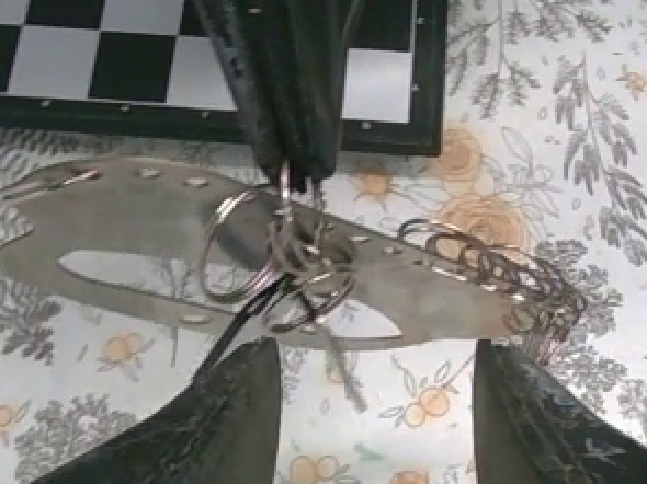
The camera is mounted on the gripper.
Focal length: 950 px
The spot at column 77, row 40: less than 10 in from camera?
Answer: no
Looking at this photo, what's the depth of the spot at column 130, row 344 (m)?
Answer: around 0.407 m
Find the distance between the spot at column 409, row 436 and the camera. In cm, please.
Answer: around 38.7 cm
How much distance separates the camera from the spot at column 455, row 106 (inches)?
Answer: around 17.4 in
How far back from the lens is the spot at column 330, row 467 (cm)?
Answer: around 38.4 cm
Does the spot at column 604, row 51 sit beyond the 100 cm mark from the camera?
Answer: no
